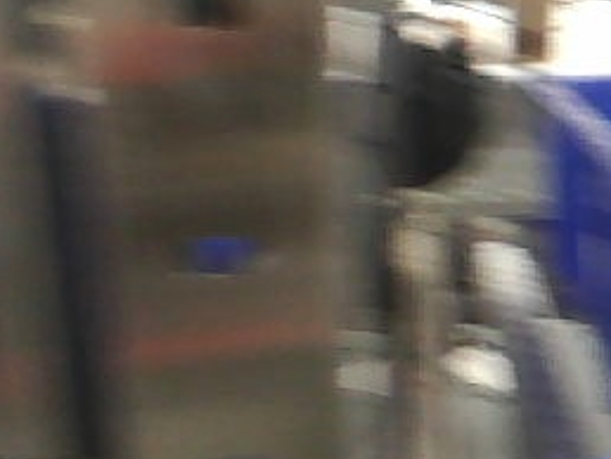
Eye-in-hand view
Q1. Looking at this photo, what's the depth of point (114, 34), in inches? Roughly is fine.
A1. 9 inches

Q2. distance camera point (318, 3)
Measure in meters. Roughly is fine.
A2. 0.23 meters

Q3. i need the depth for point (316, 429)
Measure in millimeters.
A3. 263 millimeters

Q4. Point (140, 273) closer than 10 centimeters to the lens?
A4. no

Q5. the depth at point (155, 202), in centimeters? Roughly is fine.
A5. 24 centimeters

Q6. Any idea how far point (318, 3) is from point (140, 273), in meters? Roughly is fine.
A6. 0.07 meters

